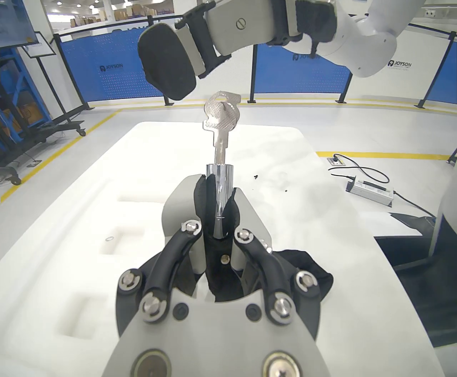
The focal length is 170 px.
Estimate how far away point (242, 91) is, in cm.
273.1
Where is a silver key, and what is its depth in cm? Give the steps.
Pixel: (222, 113)
Edges: (202, 126), (233, 128)
Apparent span = √((233 - 202)² + (128 - 126)²) = 31 px
True span ≈ 2.2 cm
Distance = focal length × true span / apparent span = 170 × 2.2 / 31 = 12.1 cm
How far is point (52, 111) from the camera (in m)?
2.338
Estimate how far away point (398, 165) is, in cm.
141.8
